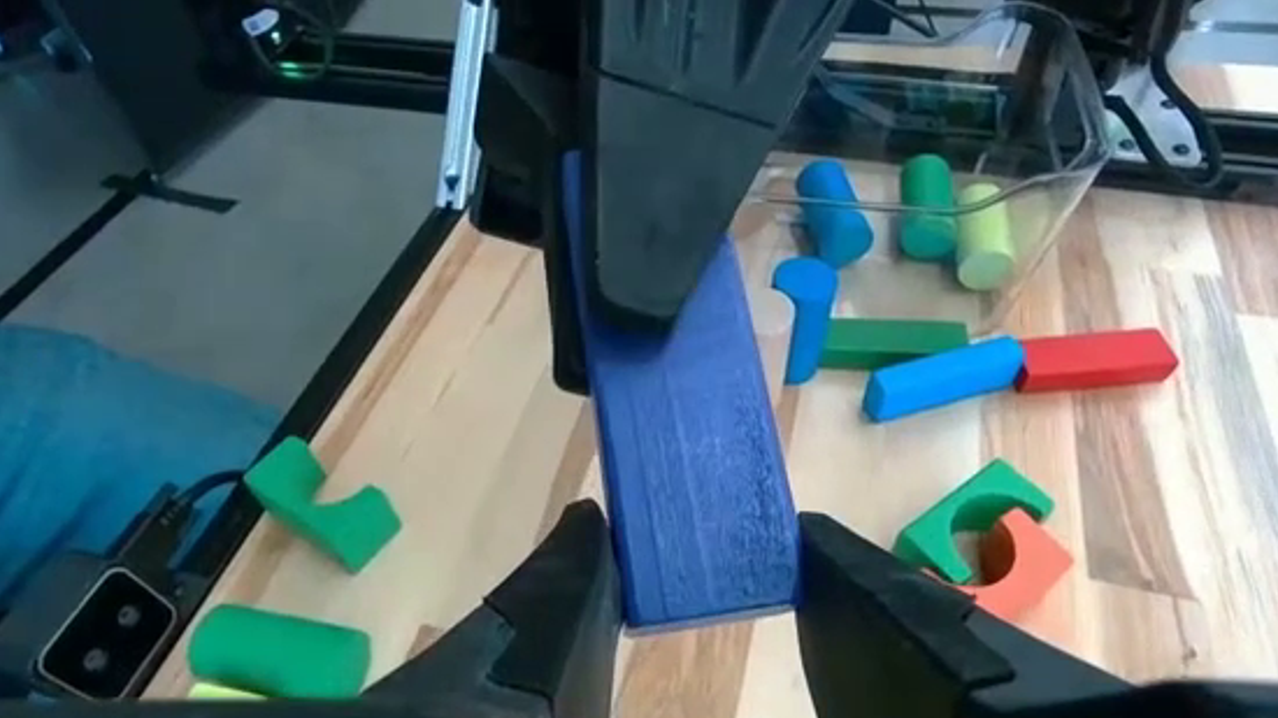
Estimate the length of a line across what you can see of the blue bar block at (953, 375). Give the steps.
True size ~ 7.9 cm
Opposite edges: (865, 399), (1022, 357)
Size in pixels = sqrt((1022 - 865)**2 + (399 - 357)**2) = 163 px
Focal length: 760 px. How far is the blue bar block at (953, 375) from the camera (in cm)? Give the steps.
Depth = focal length * true size / size in pixels = 760 * 7.9 / 163 = 36.8 cm
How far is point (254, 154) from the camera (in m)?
2.100
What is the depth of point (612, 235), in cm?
10.5
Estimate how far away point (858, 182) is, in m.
0.488
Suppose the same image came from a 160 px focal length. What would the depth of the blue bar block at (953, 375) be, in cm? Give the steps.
Depth = focal length * true size / size in pixels = 160 * 7.9 / 163 = 7.8 cm
